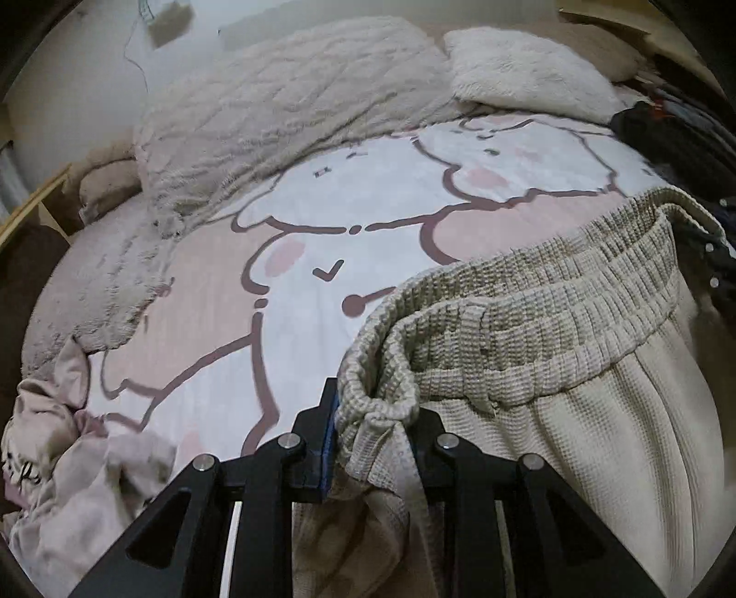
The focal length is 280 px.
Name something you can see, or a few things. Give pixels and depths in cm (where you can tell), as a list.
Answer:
- fluffy grey blanket (275, 101): 36.3 cm
- white fuzzy pillow (528, 74)

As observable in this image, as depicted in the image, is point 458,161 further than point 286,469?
Yes

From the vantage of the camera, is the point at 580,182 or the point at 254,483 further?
the point at 580,182

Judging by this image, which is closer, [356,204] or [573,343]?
[573,343]

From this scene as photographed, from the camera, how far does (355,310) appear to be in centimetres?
20.4

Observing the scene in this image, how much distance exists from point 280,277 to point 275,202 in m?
0.161

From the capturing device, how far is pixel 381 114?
1.261 feet

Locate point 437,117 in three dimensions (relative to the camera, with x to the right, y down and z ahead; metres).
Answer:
(0.124, -0.335, 0.384)

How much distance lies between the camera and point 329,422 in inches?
3.77

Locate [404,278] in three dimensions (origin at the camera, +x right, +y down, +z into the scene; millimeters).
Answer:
(29, -27, 207)

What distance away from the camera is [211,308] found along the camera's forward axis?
10.10 inches

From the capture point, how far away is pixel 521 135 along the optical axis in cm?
30.9

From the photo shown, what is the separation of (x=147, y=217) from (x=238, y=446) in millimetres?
429

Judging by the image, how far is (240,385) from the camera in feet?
0.637

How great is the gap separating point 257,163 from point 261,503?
0.474 meters

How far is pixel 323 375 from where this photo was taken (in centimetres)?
18.1

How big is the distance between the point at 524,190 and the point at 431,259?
0.140 metres

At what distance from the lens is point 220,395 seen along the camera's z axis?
19.4 cm
